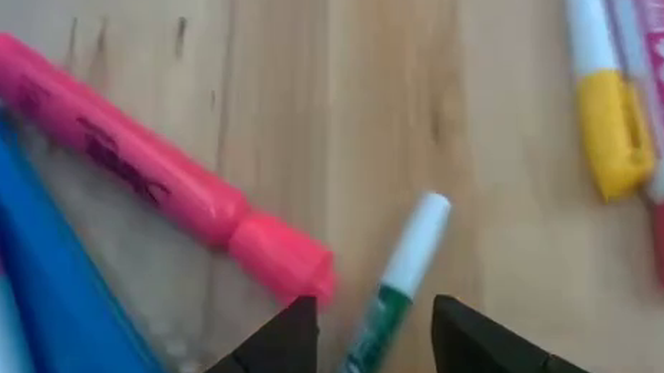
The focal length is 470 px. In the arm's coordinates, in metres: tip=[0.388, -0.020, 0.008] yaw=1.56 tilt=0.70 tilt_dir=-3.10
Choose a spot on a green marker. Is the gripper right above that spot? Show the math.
Green marker: at (410, 260)
Going straight down, the gripper lands at: (377, 326)
Error right in the image ≈ 0.010 m
Error up in the image ≈ 0.017 m
Image right, in the arm's axes = (cos(yaw), sin(yaw)) = (cos(1.56), sin(1.56)) = (0.011, 1.000)
Image up, in the arm's axes = (-sin(yaw), cos(yaw)) = (-1.000, 0.011)
Move = error right × image right + error up × image up = 0.010 × (0.011, 1.000) + 0.017 × (-1.000, 0.011) = (-0.017, 0.010) m
New position = tip + move = (0.388, -0.020) + (-0.017, 0.010) = (0.371, -0.010) m
Distance to move = √((-0.017)² + 0.010²) = 0.01972 m
Lined up (within 0.02 m)? 0.01972 < 0.02, so yes
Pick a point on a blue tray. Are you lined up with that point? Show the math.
Blue tray: at (98, 367)
Going straight down, the gripper lands at: (377, 326)
Error right in the image ≈ -0.073 m
Error up in the image ≈ -0.010 m
Image right, in the arm's axes = (cos(yaw), sin(yaw)) = (cos(1.56), sin(1.56)) = (0.011, 1.000)
Image up, in the arm's axes = (-sin(yaw), cos(yaw)) = (-1.000, 0.011)
Move = error right × image right + error up × image up = -0.073 × (0.011, 1.000) + (-0.010) × (-1.000, 0.011) = (0.009, -0.073) m
New position = tip + move = (0.388, -0.020) + (0.009, -0.073) = (0.397, -0.093) m
Distance to move = √(0.009² + (-0.073)²) = 0.074 m
Lined up (within 0.02 m)? 0.074 ≥ 0.02, so no
